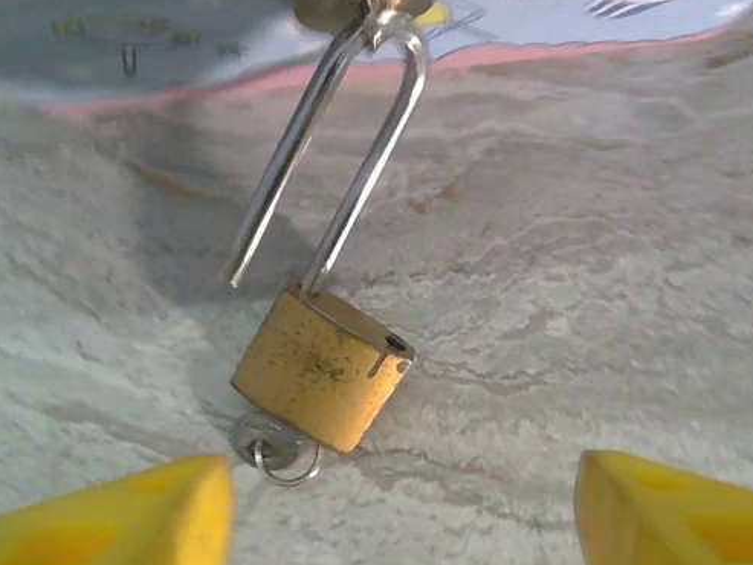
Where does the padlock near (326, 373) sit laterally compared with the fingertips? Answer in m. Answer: 0.015 meters to the left
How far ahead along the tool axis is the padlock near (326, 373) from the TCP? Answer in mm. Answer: 28 millimeters
